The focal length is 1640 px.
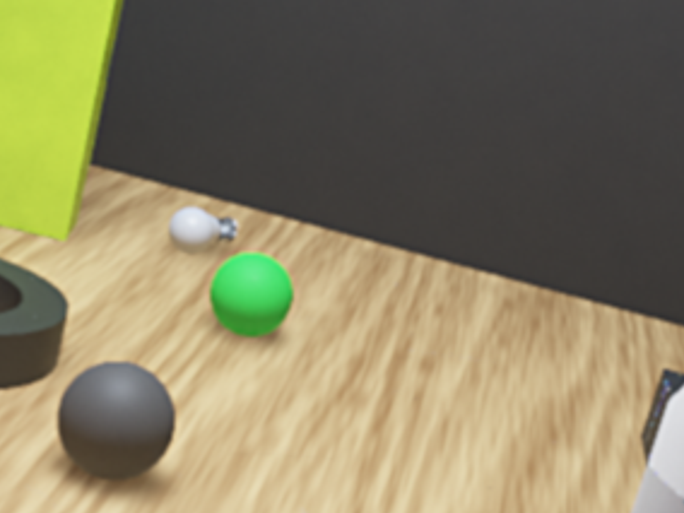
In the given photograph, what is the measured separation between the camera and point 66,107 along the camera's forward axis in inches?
32.78

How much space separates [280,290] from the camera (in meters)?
0.76

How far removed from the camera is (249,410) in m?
0.68

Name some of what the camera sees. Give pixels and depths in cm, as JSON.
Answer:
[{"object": "box", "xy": [15, 39], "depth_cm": 82.4}]

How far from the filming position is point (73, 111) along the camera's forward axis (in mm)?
833
